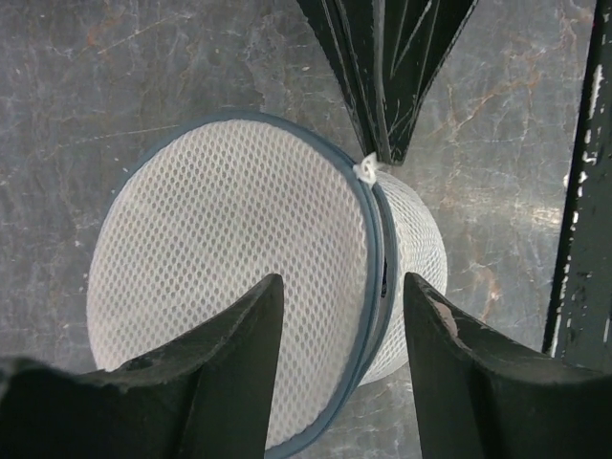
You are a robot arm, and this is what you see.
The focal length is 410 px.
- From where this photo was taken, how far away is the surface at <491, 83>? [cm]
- 32.3 centimetres
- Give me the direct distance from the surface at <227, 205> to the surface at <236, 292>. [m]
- 0.039 metres
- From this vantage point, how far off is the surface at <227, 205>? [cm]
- 19.2 centimetres
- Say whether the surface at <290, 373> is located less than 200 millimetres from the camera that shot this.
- yes
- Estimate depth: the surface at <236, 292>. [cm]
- 18.5 centimetres
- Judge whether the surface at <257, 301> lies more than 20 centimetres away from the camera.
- no
